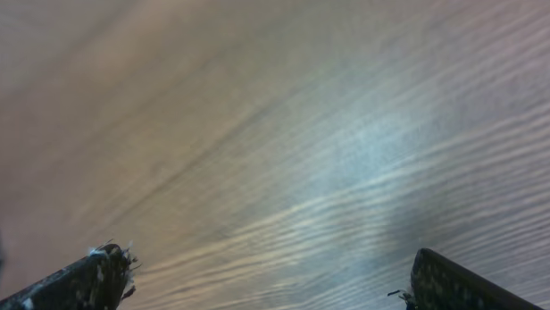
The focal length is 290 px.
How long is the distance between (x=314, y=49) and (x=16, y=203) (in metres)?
0.544

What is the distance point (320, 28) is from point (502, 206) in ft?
0.803

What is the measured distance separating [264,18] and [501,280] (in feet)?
1.151

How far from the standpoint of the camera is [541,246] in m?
0.231

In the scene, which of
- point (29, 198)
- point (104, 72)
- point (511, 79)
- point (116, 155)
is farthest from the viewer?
point (29, 198)

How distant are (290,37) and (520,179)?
0.259 m

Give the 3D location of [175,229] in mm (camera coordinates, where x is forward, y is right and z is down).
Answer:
(359, -124, 93)

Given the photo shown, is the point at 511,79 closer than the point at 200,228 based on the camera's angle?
Yes

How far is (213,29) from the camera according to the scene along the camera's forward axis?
372mm

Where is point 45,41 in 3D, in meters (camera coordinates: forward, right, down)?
(0.446, -0.358, -0.177)

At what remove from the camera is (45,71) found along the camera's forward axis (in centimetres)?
48.9

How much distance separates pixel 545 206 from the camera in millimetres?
233

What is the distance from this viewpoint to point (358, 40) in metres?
0.303

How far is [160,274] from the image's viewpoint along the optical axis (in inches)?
14.18

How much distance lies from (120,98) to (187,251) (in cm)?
24.2

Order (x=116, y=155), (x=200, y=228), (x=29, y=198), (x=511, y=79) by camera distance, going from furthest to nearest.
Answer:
(x=29, y=198) > (x=116, y=155) > (x=200, y=228) > (x=511, y=79)

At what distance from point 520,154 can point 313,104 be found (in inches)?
7.38

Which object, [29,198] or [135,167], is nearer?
[135,167]

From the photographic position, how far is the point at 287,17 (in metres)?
0.336

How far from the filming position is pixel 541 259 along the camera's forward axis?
0.756ft

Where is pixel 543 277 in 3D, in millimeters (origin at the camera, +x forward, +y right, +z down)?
(229, 212, 97)

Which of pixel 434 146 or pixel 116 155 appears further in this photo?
pixel 116 155

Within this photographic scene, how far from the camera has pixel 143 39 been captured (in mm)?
416
